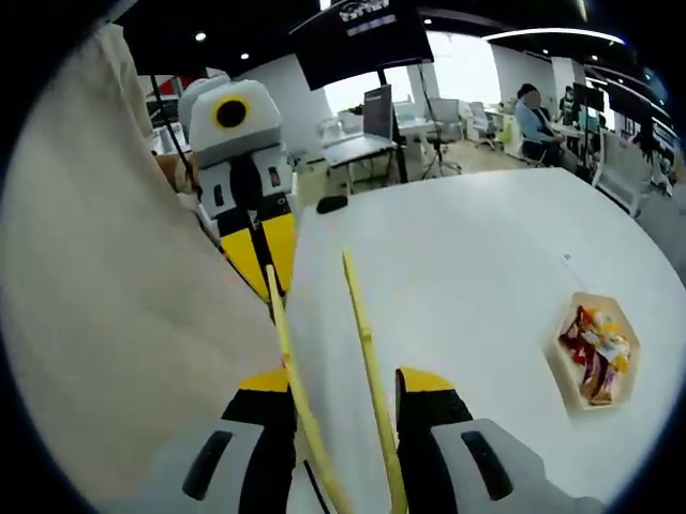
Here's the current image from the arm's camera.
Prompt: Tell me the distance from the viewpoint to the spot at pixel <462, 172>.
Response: 249.3 cm

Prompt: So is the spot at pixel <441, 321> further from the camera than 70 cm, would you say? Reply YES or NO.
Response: NO

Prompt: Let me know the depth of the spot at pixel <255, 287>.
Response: 12.6 cm

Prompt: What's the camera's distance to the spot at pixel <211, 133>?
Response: 12.9 cm

